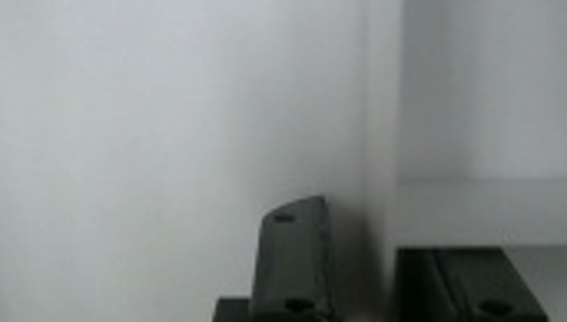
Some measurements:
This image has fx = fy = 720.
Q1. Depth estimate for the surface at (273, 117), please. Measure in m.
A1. Approximately 0.098 m.

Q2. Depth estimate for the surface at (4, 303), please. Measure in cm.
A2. 10.9 cm from the camera.

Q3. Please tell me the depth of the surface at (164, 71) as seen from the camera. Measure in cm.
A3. It's 11.1 cm away.

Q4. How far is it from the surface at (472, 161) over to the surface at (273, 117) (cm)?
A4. Approximately 2.7 cm.

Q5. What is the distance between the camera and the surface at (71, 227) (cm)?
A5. 10.3 cm.

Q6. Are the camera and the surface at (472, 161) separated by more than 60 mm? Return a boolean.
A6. True

